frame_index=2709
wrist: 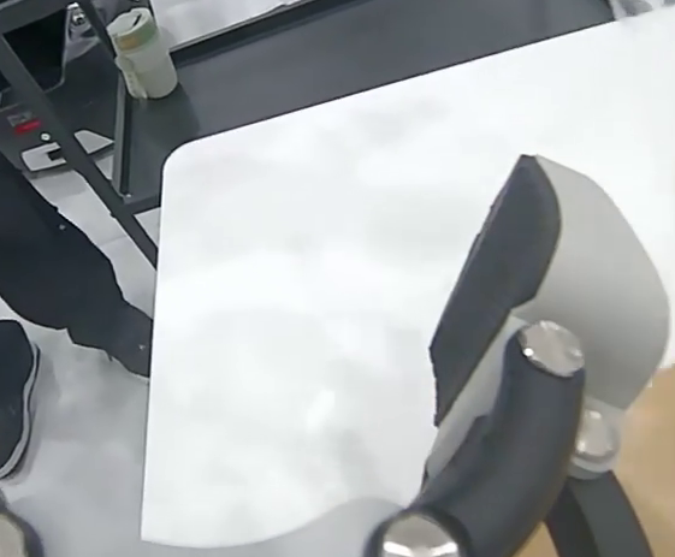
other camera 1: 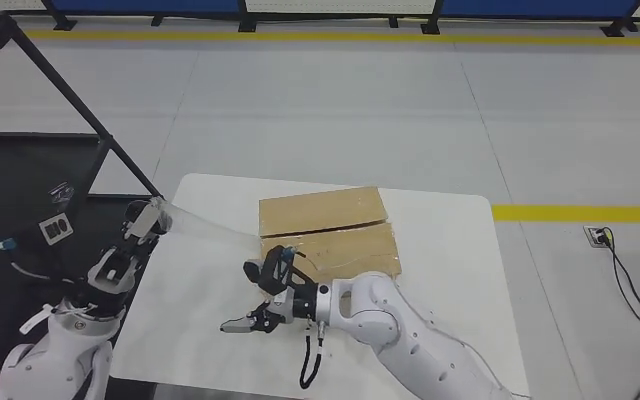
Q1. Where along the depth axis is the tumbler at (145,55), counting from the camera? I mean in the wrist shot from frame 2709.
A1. 757mm

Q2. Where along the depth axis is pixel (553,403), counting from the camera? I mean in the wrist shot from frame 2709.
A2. 84mm

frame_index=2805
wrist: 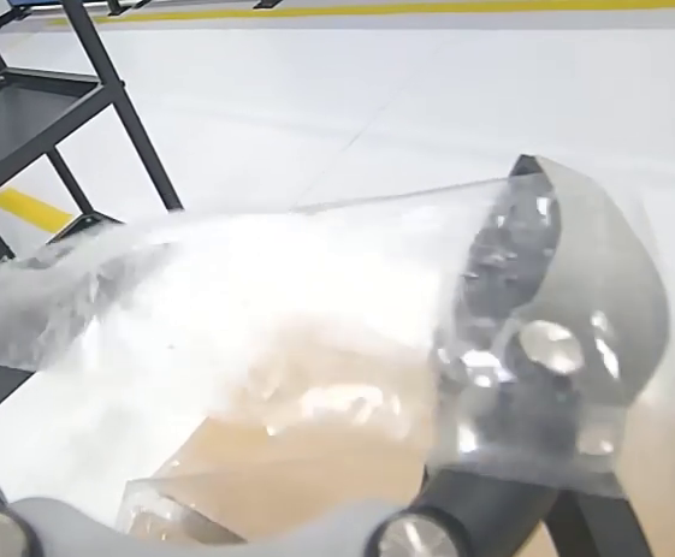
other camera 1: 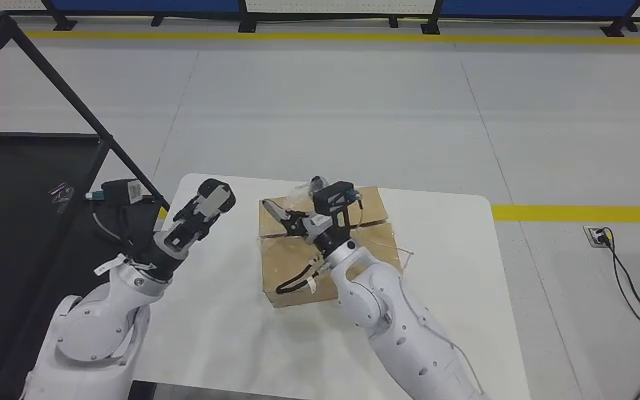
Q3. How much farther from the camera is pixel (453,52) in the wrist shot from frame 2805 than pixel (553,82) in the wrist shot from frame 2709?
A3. 1488mm

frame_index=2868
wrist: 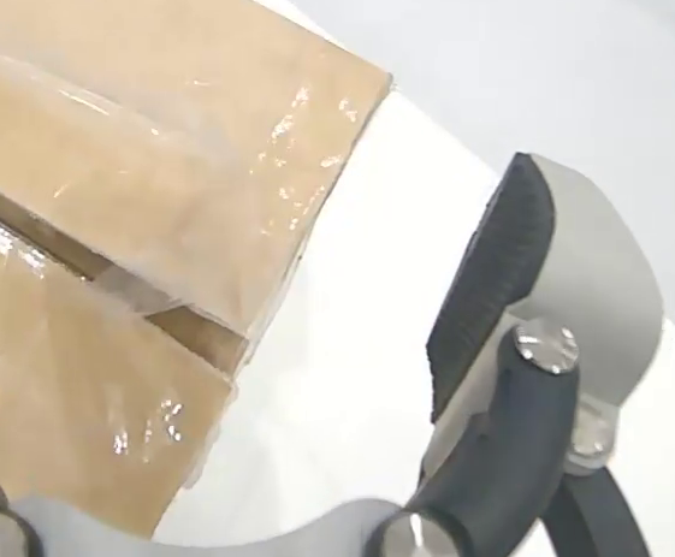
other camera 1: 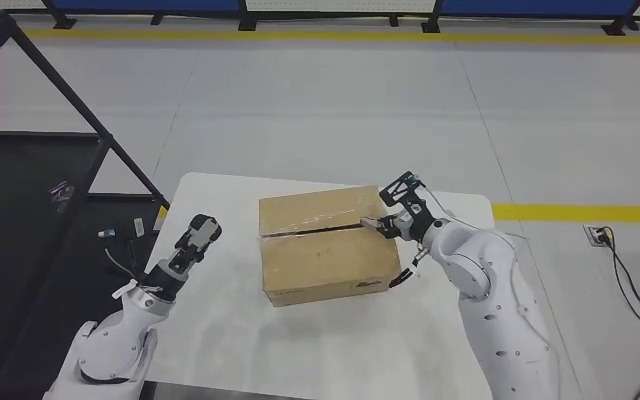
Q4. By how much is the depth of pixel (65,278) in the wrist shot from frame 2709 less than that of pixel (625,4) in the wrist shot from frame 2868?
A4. 358mm

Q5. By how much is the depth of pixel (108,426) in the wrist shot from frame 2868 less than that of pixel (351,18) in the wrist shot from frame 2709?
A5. 696mm

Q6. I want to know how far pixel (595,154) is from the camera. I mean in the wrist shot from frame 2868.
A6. 1138mm

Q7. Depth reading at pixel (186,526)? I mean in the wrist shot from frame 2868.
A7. 336mm

